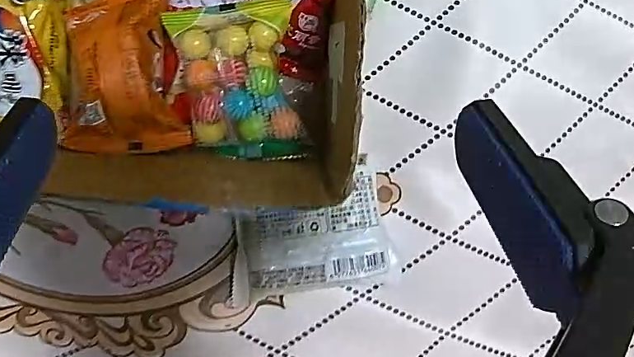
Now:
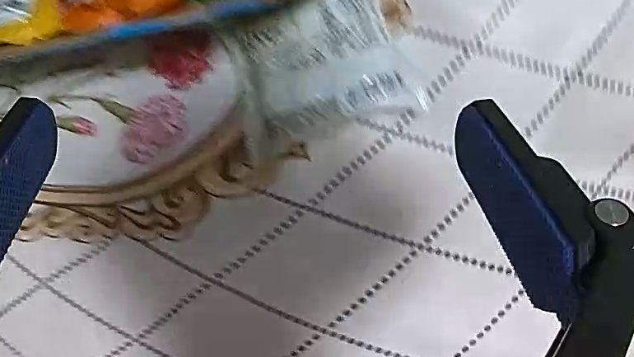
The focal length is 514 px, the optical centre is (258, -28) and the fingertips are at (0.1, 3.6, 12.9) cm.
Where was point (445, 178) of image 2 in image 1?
[403, 341]
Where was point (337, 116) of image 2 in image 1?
[320, 280]
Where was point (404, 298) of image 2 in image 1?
out of view
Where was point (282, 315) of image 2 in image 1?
out of view
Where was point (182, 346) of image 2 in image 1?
out of view
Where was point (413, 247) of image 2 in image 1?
out of view
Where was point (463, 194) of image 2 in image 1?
[416, 356]
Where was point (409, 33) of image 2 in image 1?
[397, 217]
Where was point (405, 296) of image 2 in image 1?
out of view
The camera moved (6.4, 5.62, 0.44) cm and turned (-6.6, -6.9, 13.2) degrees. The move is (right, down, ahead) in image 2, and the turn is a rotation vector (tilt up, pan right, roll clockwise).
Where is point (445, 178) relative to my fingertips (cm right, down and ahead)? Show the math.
In image 1: (403, 341)
Lens distortion: too large to triangulate
Depth: about 24.4 cm
Right of the camera: about 9.9 cm
Down from the camera: about 10.9 cm
From the fingertips = (right, down, depth) - fingertips = (9.9, 10.9, 24.4) - (0.1, 3.6, 12.9) = (9.8, 7.3, 11.5) cm
Is that point where the fingertips would close? no
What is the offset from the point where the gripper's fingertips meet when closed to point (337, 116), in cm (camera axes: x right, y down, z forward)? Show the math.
In image 1: (320, 280)
Lens distortion: too large to triangulate
Depth: about 26.9 cm
Right of the camera: about 4.3 cm
Down from the camera: about 7.8 cm
From the fingertips = (right, down, depth) - fingertips = (4.3, 7.8, 26.9) - (0.1, 3.6, 12.9) = (4.2, 4.2, 14.0) cm
Is that point where the fingertips would close? no
